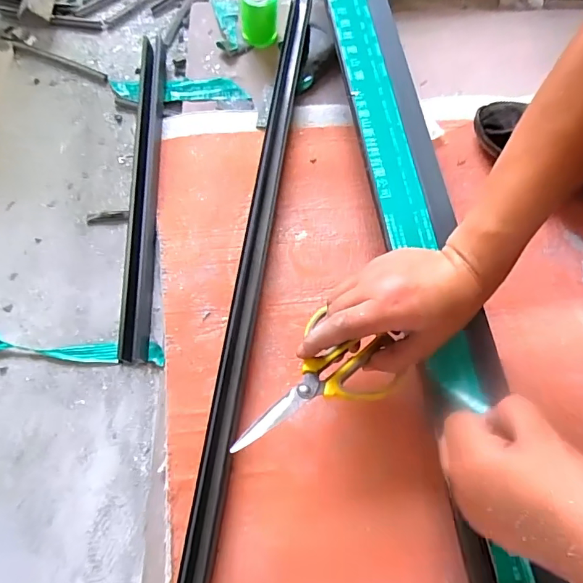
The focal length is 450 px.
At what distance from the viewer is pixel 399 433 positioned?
0.403 meters

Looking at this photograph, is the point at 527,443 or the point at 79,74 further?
the point at 79,74

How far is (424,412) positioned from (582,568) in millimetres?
180

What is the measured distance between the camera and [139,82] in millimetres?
561

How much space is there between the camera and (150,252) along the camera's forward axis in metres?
0.478

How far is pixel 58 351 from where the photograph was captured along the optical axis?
1.449ft

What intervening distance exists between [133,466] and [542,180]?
0.405m

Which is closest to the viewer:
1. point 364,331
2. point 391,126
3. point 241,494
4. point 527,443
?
point 527,443

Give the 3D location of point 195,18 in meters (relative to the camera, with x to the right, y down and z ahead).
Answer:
(-0.124, -0.352, 0.585)

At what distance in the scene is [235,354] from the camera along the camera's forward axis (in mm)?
433

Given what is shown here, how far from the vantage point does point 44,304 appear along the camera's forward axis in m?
0.458

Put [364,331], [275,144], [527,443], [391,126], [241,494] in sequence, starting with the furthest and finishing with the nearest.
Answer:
[275,144]
[391,126]
[241,494]
[364,331]
[527,443]

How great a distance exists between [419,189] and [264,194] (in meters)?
0.165

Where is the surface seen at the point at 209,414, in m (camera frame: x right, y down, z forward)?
(-0.075, 0.112, 0.414)

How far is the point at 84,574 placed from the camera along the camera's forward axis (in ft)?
1.244

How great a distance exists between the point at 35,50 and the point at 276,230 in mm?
397

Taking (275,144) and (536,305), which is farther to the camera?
(275,144)

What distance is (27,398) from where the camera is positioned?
1.402 ft

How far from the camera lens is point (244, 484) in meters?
0.392

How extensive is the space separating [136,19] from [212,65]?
13.4cm

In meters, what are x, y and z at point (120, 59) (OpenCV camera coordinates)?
(-0.216, -0.292, 0.570)

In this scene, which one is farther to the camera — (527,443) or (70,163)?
(70,163)

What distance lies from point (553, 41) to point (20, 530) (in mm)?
805
